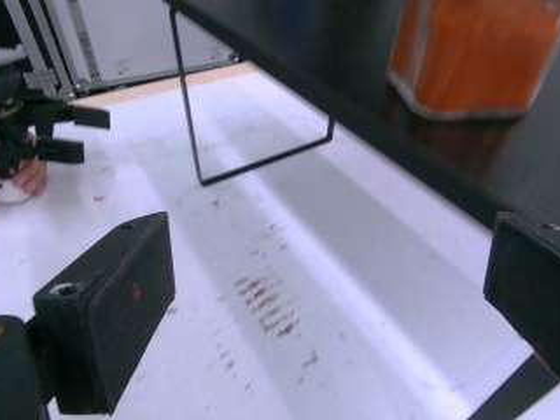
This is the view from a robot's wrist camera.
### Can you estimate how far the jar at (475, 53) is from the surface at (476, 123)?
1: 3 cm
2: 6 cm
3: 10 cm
1

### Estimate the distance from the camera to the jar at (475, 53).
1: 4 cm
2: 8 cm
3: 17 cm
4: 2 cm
3

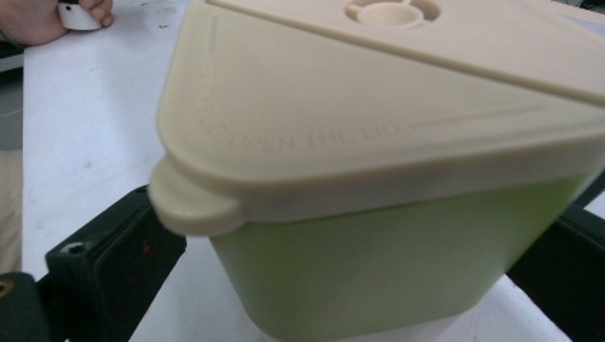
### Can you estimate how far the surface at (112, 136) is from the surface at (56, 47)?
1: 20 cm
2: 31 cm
1

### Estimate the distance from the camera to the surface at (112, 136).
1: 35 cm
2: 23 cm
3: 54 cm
2

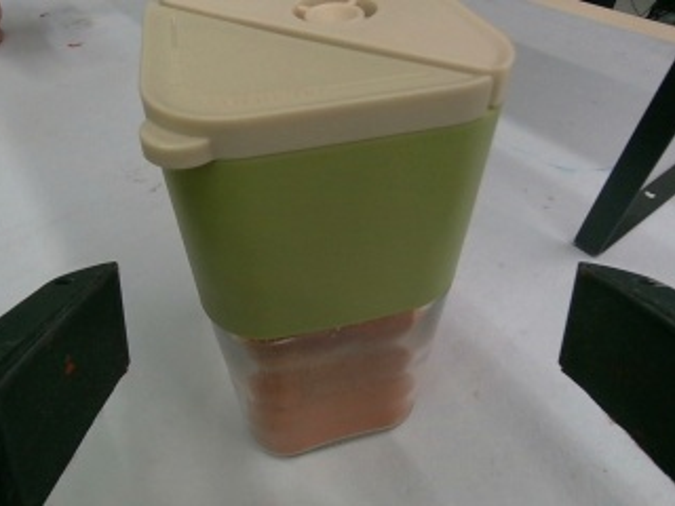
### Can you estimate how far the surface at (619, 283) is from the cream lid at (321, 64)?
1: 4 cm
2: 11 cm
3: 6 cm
3

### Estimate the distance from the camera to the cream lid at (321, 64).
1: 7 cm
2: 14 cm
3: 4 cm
1

